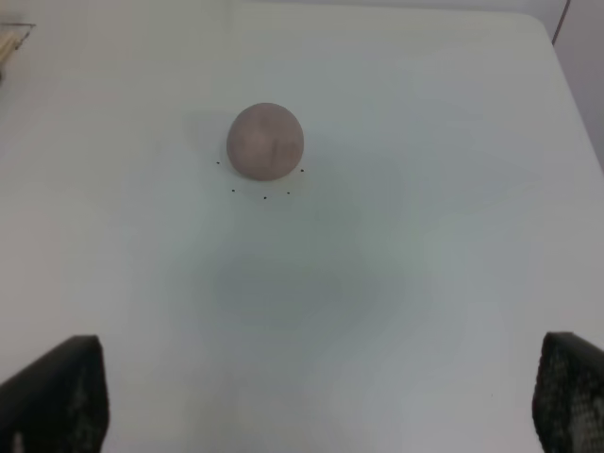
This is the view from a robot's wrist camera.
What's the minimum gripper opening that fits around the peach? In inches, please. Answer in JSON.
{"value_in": 2.6}
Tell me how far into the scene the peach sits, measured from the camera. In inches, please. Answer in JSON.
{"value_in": 18.6}
